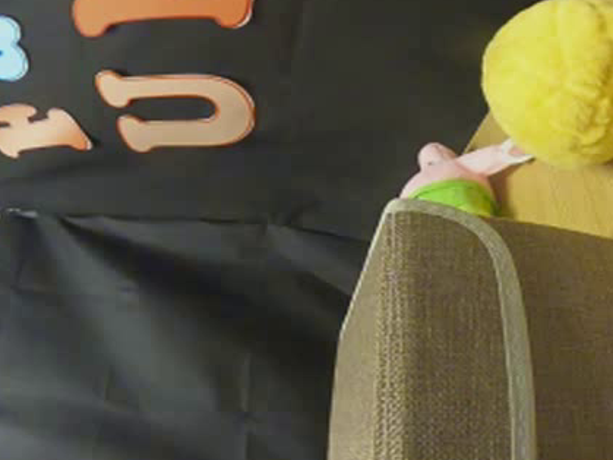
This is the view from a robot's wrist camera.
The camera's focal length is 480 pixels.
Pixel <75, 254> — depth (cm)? ~112.0 cm.
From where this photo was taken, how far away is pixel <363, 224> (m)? ~1.114 m.
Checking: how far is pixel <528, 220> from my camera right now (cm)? ~41.3 cm.
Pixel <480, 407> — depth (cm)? ~12.5 cm.
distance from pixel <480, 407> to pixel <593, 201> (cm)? ~24.6 cm.
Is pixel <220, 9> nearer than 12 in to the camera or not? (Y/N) N.
